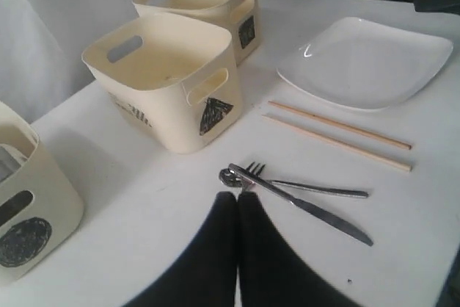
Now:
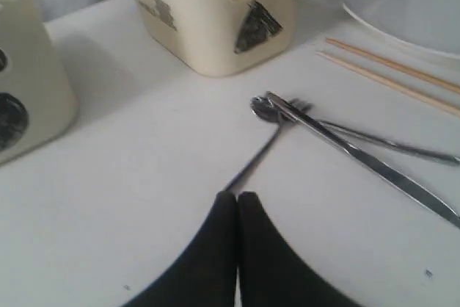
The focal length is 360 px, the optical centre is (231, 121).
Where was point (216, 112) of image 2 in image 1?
[194, 186]
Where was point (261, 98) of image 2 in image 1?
[226, 170]
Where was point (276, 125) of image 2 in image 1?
[239, 188]
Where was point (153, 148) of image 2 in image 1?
[152, 228]
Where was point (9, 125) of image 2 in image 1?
[38, 237]
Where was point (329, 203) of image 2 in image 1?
hidden
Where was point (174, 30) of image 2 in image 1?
[150, 126]
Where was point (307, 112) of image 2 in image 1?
[261, 175]
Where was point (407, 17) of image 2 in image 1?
[326, 72]
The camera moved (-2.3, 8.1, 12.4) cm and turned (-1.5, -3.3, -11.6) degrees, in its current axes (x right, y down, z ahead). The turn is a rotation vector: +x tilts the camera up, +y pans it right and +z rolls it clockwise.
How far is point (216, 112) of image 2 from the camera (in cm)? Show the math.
In image 1: (194, 186)
Lens distortion: small
Without the rotation = (194, 186) rotated by (1.5, 3.3, 11.6) degrees = (204, 169)
Shift in y = 169 - 112 = 57 px
Pixels from centre = 169 - 121 = 48 px
Depth = (focal length * move down - pixels from centre * move ahead) / shift = (360 * 8.1 - 48 * 12.4) / 57 = (2916 - 595.2) / 57 = 2320.8 / 57 = 40.7 cm
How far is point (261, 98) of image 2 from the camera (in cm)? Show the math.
In image 1: (226, 170)
Lens distortion: small
Without the rotation = (226, 170) rotated by (1.5, 3.3, 11.6) degrees = (238, 161)
Shift in y = 161 - 98 = 63 px
Pixels from centre = 161 - 121 = 40 px
Depth = (focal length * move down - pixels from centre * move ahead) / shift = (360 * 8.1 - 40 * 12.4) / 63 = (2916 - 496) / 63 = 2420 / 63 = 38.4 cm
